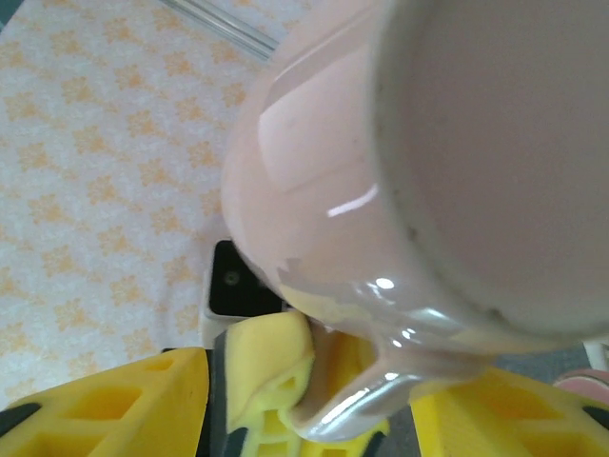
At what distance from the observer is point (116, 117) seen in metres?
0.685

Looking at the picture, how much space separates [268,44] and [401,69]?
0.785 m

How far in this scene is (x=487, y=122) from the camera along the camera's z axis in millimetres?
50

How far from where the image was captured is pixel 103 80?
0.685 meters

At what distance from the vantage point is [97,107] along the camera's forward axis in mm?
679

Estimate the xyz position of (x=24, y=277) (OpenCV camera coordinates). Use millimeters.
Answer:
(-481, 88, 624)

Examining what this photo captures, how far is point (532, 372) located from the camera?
452 millimetres

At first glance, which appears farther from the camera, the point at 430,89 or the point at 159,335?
the point at 159,335

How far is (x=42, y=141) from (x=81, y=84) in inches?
4.93

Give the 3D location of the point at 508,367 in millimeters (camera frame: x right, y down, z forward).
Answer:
(265, 188, 488)

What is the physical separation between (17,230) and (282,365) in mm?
716

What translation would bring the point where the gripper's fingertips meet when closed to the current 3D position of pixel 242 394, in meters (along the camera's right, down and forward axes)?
(-0.019, 0.013, 0.012)

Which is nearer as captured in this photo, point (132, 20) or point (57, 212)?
point (57, 212)

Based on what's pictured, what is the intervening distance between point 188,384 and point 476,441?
0.056 metres

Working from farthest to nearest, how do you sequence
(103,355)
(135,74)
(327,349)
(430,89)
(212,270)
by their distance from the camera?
(135,74), (103,355), (212,270), (327,349), (430,89)

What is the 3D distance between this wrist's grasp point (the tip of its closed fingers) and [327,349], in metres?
0.016

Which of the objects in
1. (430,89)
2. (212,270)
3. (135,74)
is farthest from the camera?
(135,74)

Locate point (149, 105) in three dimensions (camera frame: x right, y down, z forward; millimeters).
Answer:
(-302, -228, 703)

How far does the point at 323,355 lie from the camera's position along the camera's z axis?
109 millimetres

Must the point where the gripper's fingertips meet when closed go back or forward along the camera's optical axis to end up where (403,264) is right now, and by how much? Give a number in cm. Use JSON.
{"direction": "back", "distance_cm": 4.4}

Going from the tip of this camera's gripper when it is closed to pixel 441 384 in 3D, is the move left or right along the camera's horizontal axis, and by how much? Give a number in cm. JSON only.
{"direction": "right", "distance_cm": 2.5}

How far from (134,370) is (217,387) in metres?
0.048

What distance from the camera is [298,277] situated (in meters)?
0.068

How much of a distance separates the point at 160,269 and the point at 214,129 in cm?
28.9

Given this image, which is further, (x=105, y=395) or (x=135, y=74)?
(x=135, y=74)

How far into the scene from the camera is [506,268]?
0.164 feet

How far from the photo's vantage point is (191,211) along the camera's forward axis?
2.304 feet
